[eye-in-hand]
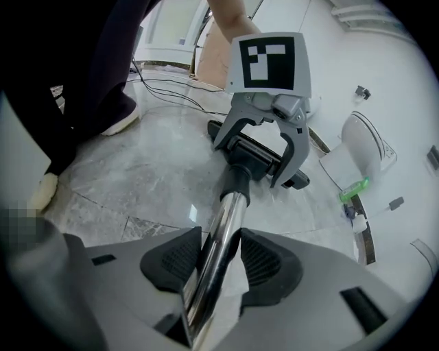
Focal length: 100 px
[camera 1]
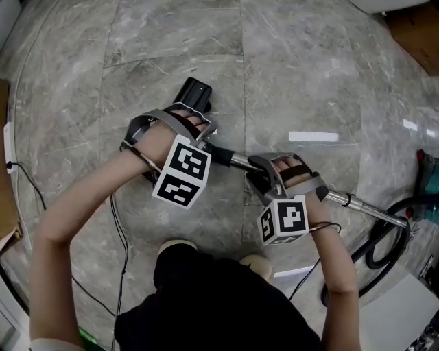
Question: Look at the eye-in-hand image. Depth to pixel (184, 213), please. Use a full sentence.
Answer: Relative to the camera, pixel (184, 213) sits at a depth of 14 centimeters.

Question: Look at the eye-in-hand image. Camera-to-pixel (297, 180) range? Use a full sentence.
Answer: From where the picture was taken, pixel (297, 180) is about 17 centimeters away.

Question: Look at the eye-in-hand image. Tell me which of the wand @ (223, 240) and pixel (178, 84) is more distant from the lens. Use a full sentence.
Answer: Seen from the camera, of the wand @ (223, 240) and pixel (178, 84) the further one is pixel (178, 84).

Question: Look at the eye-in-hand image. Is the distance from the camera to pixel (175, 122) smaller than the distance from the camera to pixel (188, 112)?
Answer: Yes

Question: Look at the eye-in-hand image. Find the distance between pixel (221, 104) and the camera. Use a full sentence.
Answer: The camera sees pixel (221, 104) at a depth of 46 centimeters.

